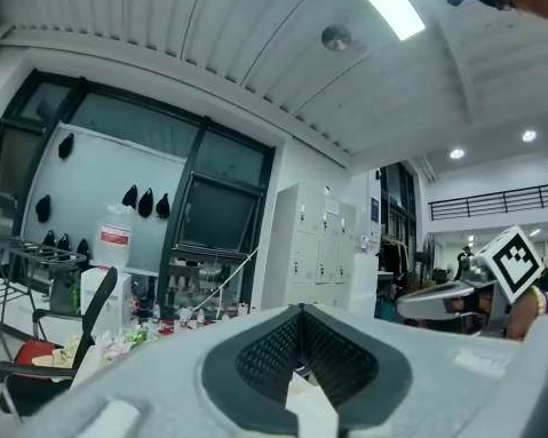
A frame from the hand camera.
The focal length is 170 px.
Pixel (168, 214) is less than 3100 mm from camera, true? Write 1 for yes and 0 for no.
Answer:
1
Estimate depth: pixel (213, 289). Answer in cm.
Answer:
192.5 cm
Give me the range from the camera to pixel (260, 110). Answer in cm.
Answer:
187.4 cm
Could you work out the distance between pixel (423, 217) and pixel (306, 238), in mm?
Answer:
6422 mm
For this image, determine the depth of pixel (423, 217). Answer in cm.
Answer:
508.4 cm
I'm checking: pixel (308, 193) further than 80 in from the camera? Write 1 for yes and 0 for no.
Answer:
0
